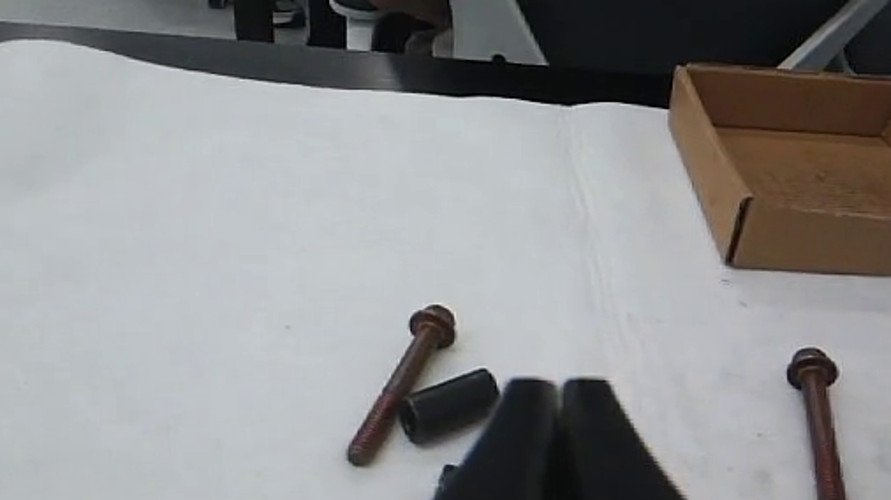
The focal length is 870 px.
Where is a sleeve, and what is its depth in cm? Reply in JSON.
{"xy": [451, 405], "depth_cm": 31.6}
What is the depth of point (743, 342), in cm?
38.3
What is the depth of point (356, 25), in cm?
93.5
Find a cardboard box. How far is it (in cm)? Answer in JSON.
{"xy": [865, 242], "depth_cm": 42.2}
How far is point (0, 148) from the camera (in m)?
0.447
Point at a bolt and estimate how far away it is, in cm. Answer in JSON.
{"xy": [395, 386], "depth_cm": 32.3}
